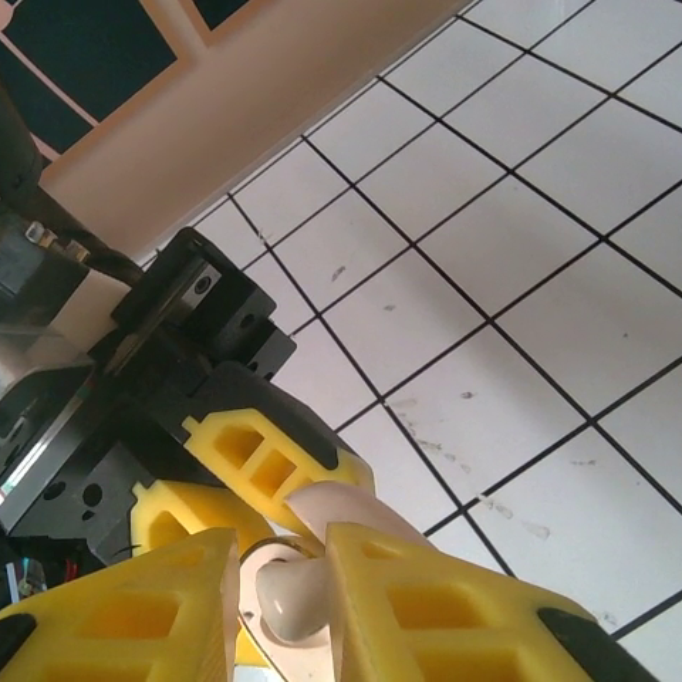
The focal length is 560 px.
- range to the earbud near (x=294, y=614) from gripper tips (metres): 0.025
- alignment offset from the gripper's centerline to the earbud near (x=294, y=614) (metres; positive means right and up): (0.003, -0.024)
